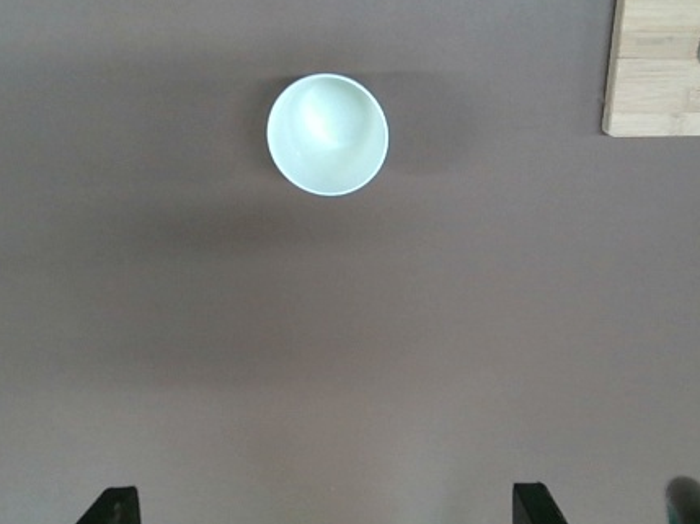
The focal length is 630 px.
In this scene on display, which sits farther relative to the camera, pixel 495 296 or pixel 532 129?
pixel 495 296

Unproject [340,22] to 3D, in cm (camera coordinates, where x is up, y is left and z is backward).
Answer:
(16.9, 0.7, -44.5)

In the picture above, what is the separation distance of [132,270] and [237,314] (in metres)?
0.093

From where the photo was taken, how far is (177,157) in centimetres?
48.8

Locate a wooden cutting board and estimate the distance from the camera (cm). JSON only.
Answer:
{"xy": [658, 33], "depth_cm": 42.3}

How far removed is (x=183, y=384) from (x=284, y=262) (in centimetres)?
15.5

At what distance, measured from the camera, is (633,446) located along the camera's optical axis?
0.577m

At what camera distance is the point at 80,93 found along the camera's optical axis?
0.472m

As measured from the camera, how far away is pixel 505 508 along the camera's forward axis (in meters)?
0.614

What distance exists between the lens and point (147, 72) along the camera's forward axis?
46.4cm

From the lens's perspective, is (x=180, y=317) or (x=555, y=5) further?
(x=180, y=317)

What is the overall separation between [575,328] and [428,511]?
0.782 feet

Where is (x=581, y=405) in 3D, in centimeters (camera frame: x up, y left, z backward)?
(-13.0, -20.9, -56.2)

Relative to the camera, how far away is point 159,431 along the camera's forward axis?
59.2 centimetres

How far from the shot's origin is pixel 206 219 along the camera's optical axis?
507mm

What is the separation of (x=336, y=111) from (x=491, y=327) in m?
0.226

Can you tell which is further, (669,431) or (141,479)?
(141,479)

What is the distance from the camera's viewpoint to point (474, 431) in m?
0.578
